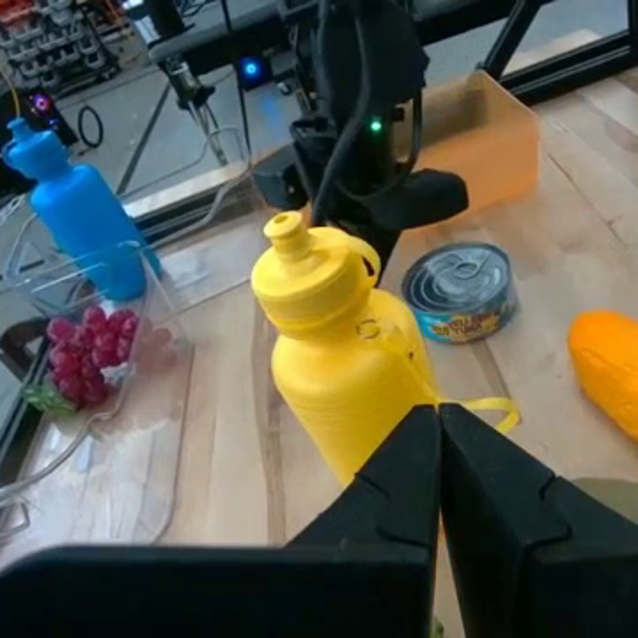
- remaining stroke from the jaw tips to the yellow bottle @ column 351, row 369: 12.8 centimeters
- the yellow bottle @ column 351, row 369 offset from gripper (L/R): left: 2.5 centimeters
